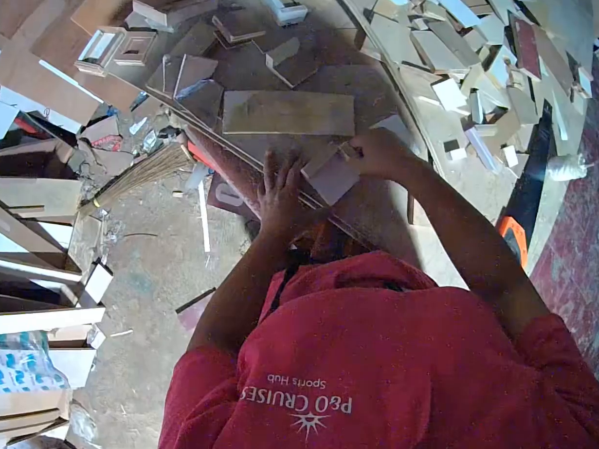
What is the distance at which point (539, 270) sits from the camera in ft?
4.205

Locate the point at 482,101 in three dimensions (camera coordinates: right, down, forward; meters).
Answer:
(0.400, -0.286, 0.533)

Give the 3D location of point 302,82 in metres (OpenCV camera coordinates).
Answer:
(0.006, -0.268, 0.517)

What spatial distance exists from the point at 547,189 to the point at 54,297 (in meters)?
1.944

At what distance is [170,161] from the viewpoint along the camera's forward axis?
1.218 metres

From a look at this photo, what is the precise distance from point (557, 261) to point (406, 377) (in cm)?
181.7

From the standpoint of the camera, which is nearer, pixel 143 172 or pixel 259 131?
pixel 259 131

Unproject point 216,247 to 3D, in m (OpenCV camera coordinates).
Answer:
(-0.361, 0.094, 1.260)

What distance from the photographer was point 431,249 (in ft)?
1.799

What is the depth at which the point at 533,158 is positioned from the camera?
573mm

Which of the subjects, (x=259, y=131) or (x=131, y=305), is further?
(x=131, y=305)

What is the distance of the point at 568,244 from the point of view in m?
1.263

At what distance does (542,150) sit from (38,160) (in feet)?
6.470

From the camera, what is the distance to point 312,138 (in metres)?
0.533

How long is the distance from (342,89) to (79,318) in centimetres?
150.7

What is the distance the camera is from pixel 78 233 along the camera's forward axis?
117.1 centimetres

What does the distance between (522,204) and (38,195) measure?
175.9 cm

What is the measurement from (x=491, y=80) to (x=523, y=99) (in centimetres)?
13.2

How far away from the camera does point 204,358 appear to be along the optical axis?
300 millimetres

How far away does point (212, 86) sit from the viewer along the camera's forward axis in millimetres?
495
